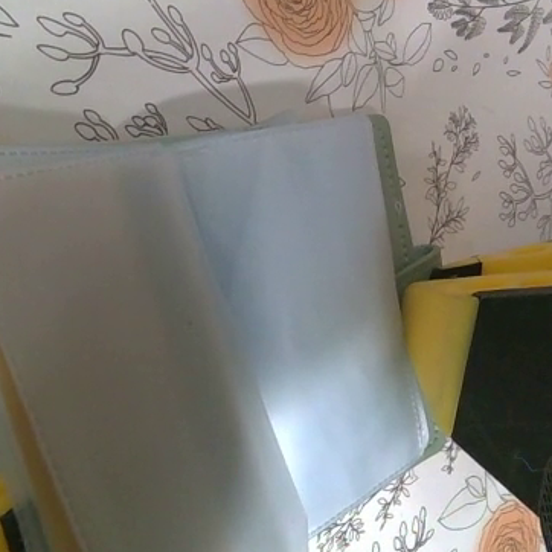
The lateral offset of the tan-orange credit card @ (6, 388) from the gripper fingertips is 5 centimeters left.
